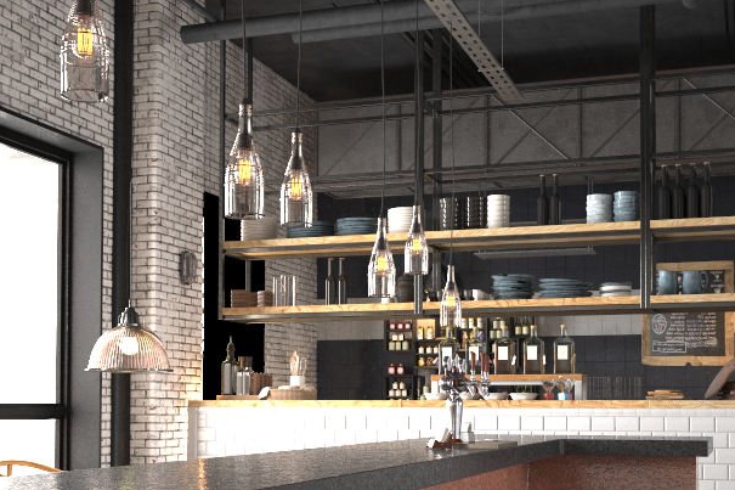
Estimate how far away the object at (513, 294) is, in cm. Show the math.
Edges: (493, 294), (533, 293)
Real size ≈ 34.2 cm
Size in the image = √((533 - 493)² + (294 - 293)²) = 40 px
Focal length ≈ 1080 px
Distance from the camera = focal length · real size / size in the image = 1080 · 34.2 / 40 = 923.4 cm
